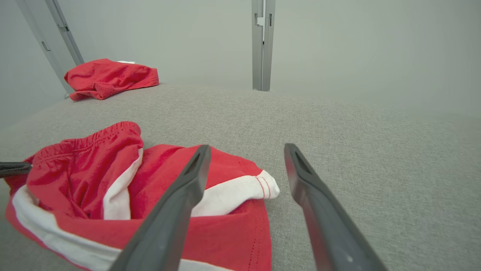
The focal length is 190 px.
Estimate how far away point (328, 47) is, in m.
0.596
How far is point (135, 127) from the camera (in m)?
0.235
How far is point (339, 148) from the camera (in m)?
0.245
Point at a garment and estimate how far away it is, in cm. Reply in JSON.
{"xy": [127, 74], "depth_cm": 45.7}
